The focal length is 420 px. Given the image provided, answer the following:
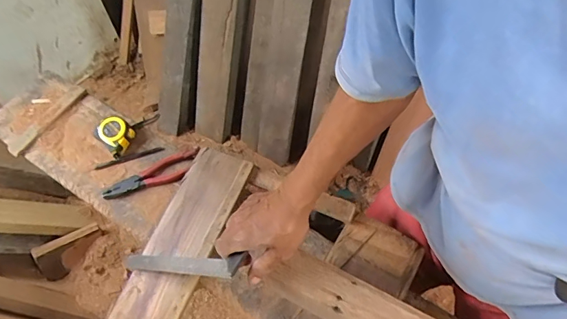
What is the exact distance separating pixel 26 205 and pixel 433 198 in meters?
1.04

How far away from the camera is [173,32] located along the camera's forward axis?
122.0 centimetres

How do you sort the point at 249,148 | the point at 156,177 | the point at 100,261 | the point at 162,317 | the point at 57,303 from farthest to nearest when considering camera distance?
1. the point at 249,148
2. the point at 100,261
3. the point at 57,303
4. the point at 156,177
5. the point at 162,317

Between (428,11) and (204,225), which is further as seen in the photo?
(204,225)

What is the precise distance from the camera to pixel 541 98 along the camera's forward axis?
0.836 ft

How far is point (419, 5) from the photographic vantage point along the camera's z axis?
282 millimetres

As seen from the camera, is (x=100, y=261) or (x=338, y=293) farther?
(x=100, y=261)

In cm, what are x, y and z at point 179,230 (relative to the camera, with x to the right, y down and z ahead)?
(-17.5, 12.0, 71.8)

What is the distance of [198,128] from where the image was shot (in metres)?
1.43

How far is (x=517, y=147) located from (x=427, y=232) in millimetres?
345

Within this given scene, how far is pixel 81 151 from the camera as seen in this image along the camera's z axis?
0.82 m

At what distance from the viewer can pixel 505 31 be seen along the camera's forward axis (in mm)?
246

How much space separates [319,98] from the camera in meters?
1.18

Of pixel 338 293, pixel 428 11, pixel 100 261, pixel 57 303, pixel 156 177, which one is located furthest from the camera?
pixel 100 261

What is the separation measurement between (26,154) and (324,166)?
640 mm

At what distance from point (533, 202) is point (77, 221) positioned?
1141 mm

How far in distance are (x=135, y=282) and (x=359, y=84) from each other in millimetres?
506

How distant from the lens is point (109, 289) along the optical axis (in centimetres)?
110.9

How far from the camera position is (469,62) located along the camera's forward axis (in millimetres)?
282

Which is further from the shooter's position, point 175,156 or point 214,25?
point 214,25

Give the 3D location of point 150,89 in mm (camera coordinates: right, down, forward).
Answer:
(-501, -263, 1597)

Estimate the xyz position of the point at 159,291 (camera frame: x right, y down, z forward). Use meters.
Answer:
(-0.200, 0.215, 0.689)

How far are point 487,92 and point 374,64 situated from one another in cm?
12.5
